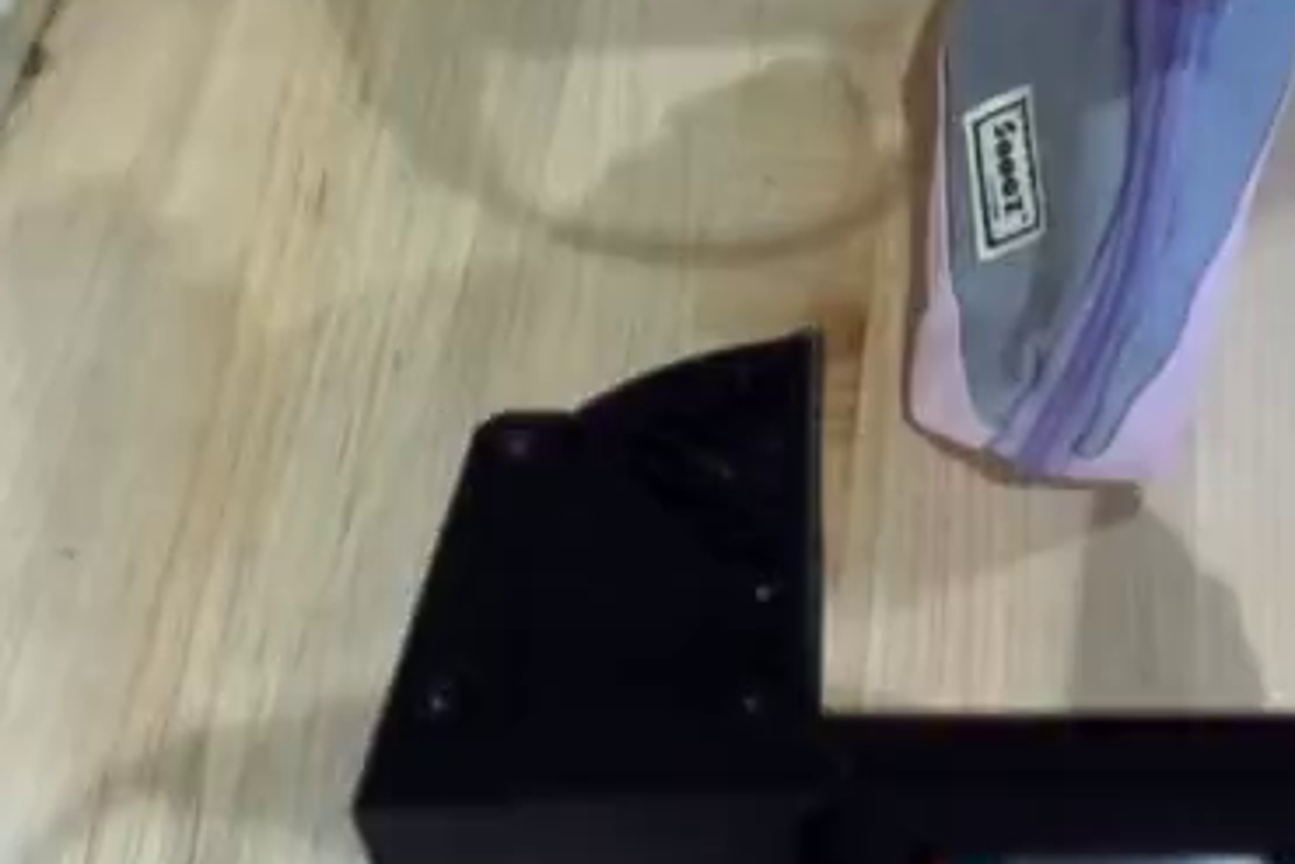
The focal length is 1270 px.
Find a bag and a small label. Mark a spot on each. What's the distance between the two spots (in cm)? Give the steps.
Bag: pixel (1114, 75), depth ~ 26.5 cm
Small label: pixel (999, 124), depth ~ 29.2 cm
Gap in the image plane ~ 2.2 cm
Depth gap = 29.2 - 26.5 = 2.7 cm
Distance = sqrt(gap in the image plane**2 + depth gap**2) = sqrt(2.2**2 + 2.7**2) = 3.5 cm
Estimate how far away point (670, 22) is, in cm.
36.5
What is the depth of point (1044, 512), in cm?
32.8
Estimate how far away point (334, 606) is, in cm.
29.7
